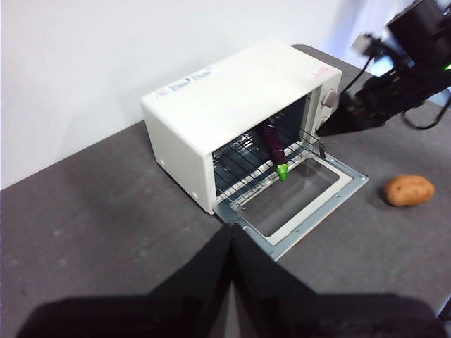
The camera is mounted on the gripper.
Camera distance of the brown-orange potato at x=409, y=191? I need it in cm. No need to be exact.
64 centimetres or so.
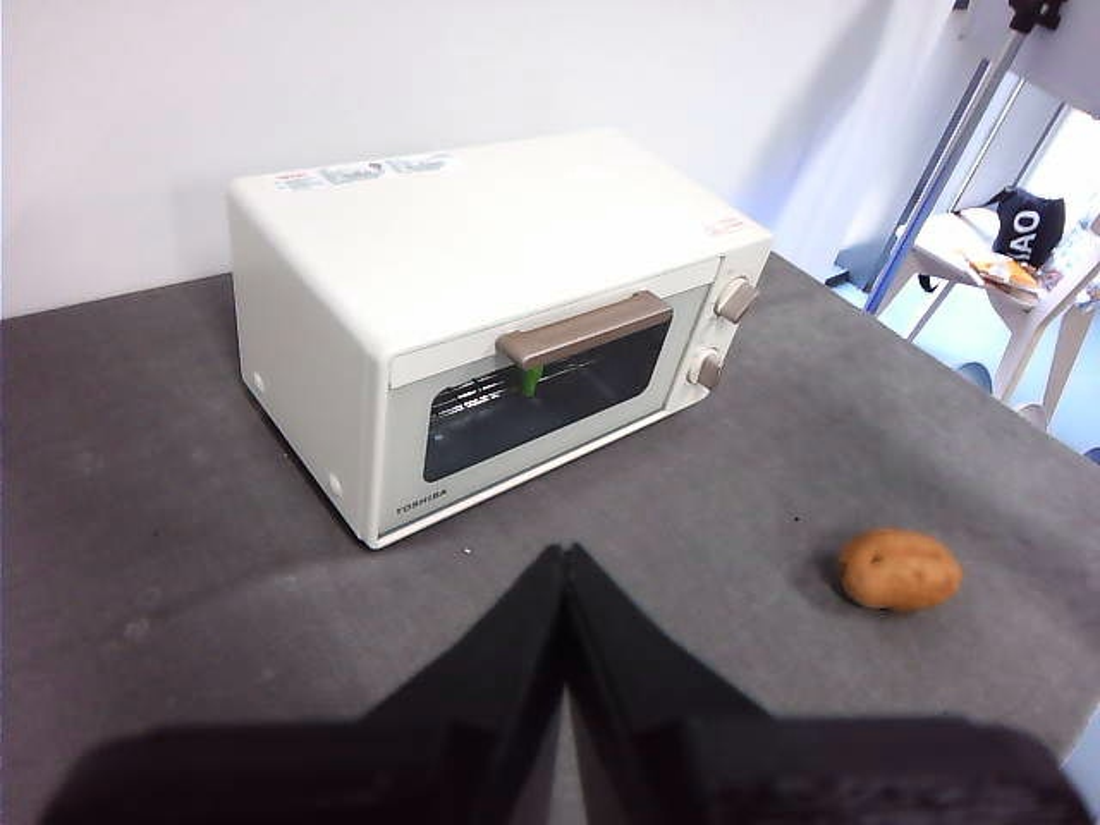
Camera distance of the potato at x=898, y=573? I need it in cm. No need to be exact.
59 centimetres or so.
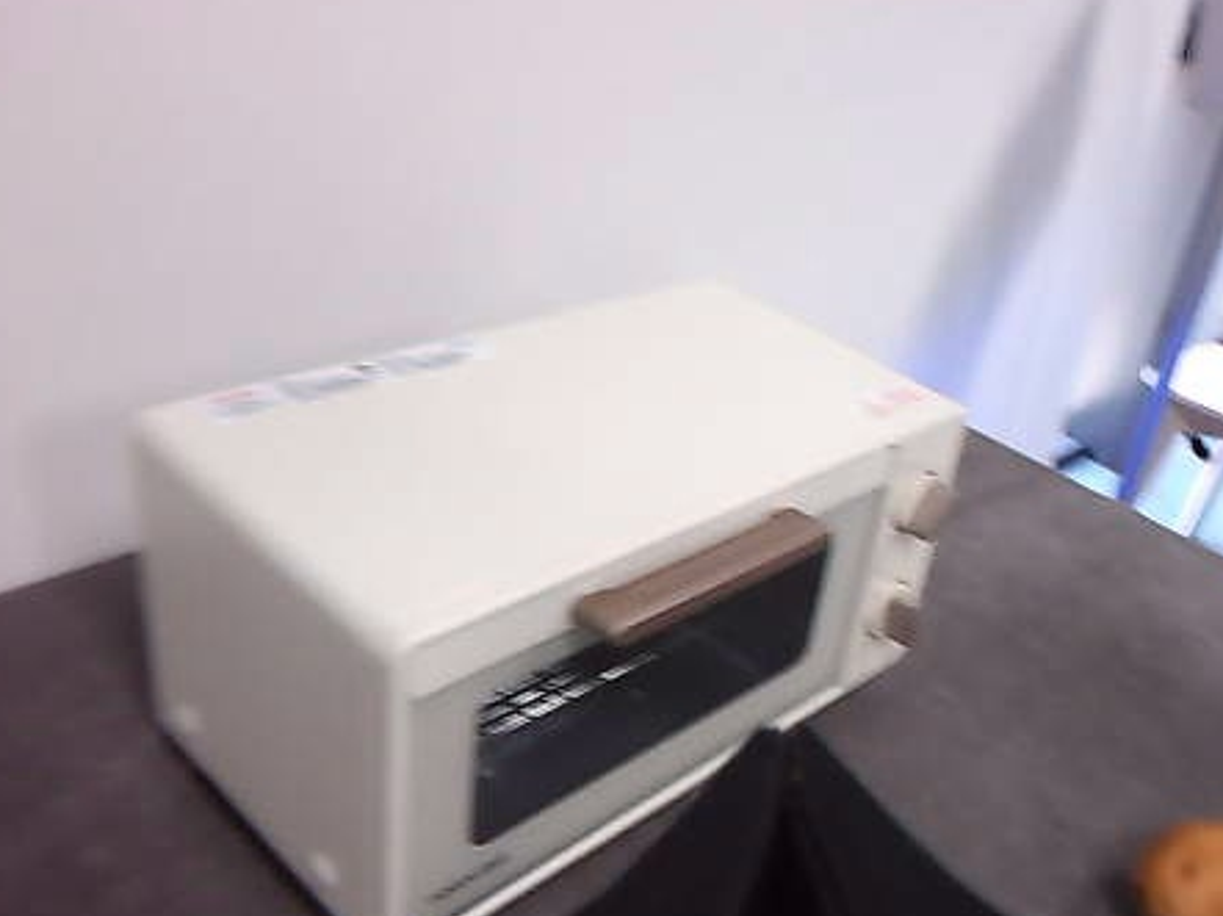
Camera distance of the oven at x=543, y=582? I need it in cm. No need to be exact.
49 centimetres or so.
